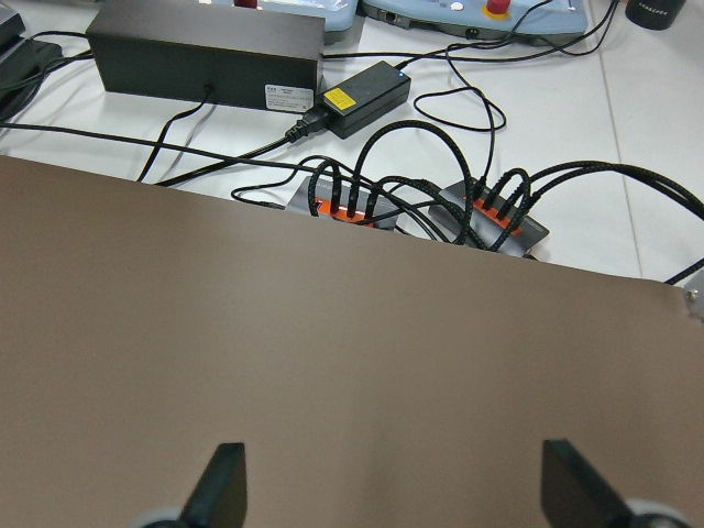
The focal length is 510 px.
- viewer distance to pixel x=12, y=69 (centimeters): 48.9
- measured depth of pixel x=57, y=279 (centimeters): 32.1
- camera-nearest of pixel x=290, y=138 and pixel x=512, y=350: pixel x=512, y=350
- farther one between pixel x=532, y=139 and pixel x=329, y=311: pixel x=532, y=139
- direct distance pixel x=598, y=322–pixel x=12, y=69 (centimeters): 56.2
- depth to pixel x=598, y=322 (centimeters): 34.6
